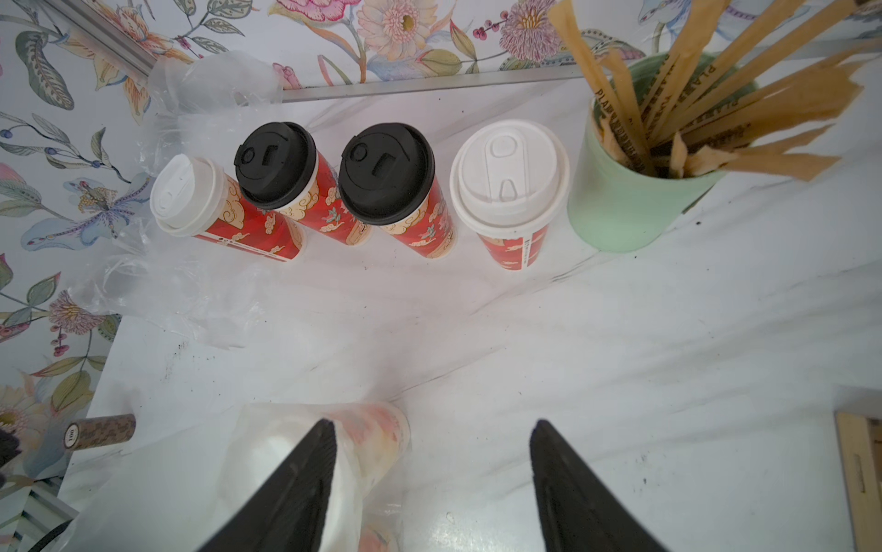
Which side of the gripper, from the camera's view, would an incorrect description put the white-lidded cup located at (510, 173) on, left or right?
left
Is pulling the white lid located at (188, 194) to the right in the photo a way to move it away from the white-lidded cup?
no
To get the white lid sharp after focusing on the white-lidded cup, would the focus have to move closer in?
no
If the white lid were knocked straight sideways toward the closer of the photo's left and right edges, which edge would it head for, right or left?
left
If the gripper always grabs whichever remaining object is closest to the camera, would it grab the white-lidded cup later than the white lid?
no
